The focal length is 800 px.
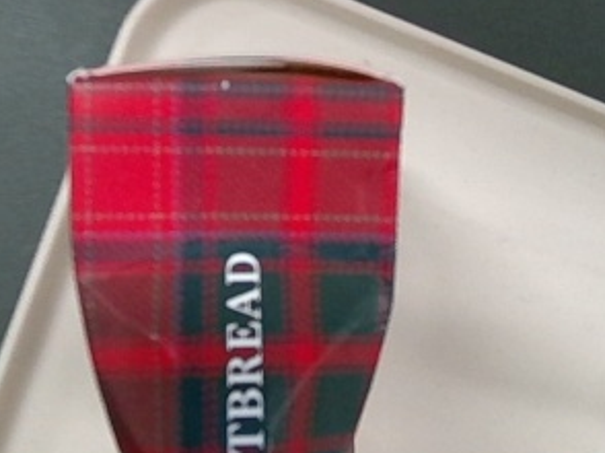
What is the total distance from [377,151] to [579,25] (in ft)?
0.617

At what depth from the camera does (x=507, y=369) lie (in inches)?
9.98

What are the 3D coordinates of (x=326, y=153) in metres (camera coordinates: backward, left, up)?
(-0.087, -0.003, 0.008)

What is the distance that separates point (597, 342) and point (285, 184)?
0.200 m

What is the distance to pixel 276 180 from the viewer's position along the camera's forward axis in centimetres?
8.5

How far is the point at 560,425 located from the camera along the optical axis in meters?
0.257

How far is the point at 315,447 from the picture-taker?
0.090 metres

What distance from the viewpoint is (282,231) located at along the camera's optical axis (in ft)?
0.281

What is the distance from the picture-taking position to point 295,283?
0.284 ft

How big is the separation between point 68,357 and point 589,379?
163 millimetres

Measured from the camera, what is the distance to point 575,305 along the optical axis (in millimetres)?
254

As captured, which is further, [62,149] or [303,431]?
[62,149]

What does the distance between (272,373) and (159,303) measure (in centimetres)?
1.4

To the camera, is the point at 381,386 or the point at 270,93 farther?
the point at 381,386

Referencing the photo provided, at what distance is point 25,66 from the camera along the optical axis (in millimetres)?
234

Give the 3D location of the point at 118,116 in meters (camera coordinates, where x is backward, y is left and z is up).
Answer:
(-0.084, 0.019, 0.012)

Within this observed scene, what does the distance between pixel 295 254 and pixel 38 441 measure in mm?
183

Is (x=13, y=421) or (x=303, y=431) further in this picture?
(x=13, y=421)

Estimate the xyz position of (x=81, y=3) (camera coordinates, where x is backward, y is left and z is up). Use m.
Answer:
(-0.234, 0.066, 0.066)

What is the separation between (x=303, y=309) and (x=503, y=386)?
183 millimetres

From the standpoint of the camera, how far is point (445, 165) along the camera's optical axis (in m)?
0.247
